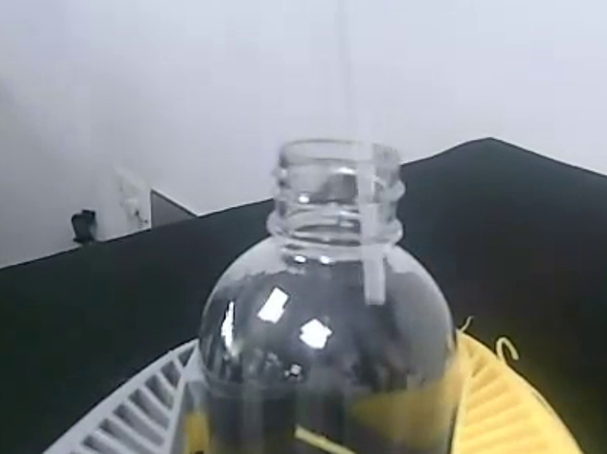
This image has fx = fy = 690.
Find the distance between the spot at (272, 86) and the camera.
42 inches.
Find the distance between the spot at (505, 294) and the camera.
19 inches.
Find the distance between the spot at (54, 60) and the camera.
62 inches.
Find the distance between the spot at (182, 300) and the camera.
19 inches.
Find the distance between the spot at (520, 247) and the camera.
23 inches.
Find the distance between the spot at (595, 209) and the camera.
26 inches.
